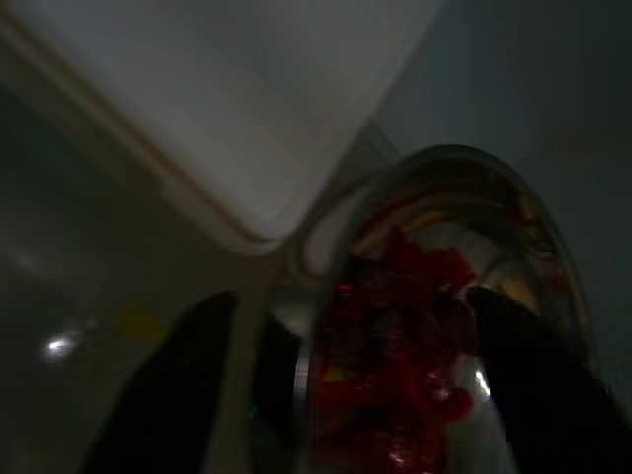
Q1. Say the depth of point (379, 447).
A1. about 16.0 centimeters

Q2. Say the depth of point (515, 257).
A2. about 20.4 centimeters

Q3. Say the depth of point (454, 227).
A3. about 19.3 centimeters

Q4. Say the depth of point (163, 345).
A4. about 8.3 centimeters

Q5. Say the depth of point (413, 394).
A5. about 16.5 centimeters

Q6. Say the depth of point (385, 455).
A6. about 15.9 centimeters

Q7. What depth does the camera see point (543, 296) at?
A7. about 21.0 centimeters

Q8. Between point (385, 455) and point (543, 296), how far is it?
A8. about 11.9 centimeters

